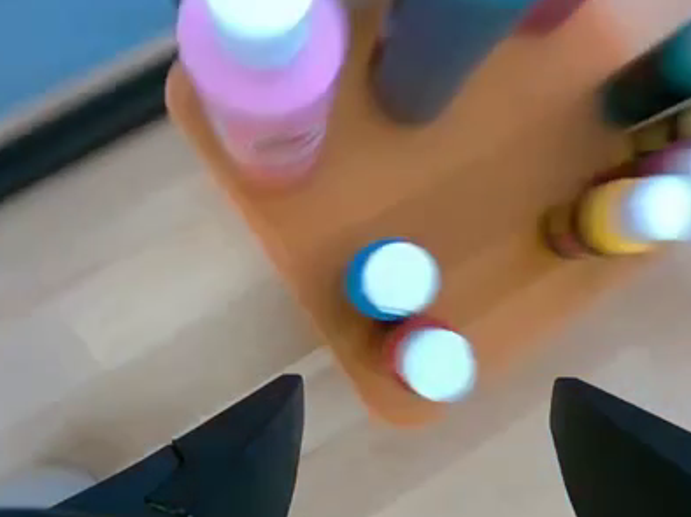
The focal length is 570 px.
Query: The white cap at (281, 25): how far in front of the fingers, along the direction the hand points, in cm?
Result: 6.1 centimeters
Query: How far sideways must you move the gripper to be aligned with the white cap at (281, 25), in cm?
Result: Left by 3.4 centimeters
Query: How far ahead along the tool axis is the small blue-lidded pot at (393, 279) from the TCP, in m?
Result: 0.103 meters
